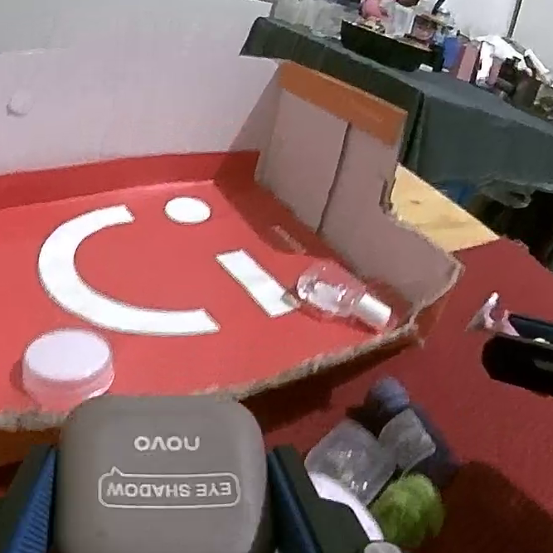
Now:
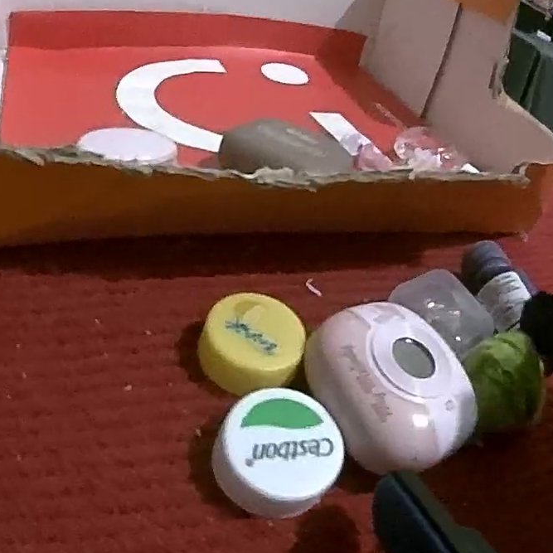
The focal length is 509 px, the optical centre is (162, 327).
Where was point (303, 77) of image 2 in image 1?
[205, 211]
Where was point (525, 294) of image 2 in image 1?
[421, 431]
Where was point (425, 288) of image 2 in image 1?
[336, 443]
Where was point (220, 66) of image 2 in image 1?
[128, 213]
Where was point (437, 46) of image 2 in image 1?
[328, 163]
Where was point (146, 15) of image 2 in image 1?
[53, 169]
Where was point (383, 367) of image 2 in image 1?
hidden
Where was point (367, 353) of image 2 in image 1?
hidden
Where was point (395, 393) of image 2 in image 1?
out of view
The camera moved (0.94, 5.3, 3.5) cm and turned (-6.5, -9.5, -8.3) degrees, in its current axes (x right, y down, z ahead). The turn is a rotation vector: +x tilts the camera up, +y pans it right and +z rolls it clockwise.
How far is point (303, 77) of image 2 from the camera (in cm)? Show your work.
Match in image 1: (205, 211)
Lens distortion: too large to triangulate
Depth ≈ 30.2 cm
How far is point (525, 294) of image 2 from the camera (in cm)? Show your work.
Match in image 1: (421, 431)
Lens distortion: too large to triangulate
Depth ≈ 14.5 cm
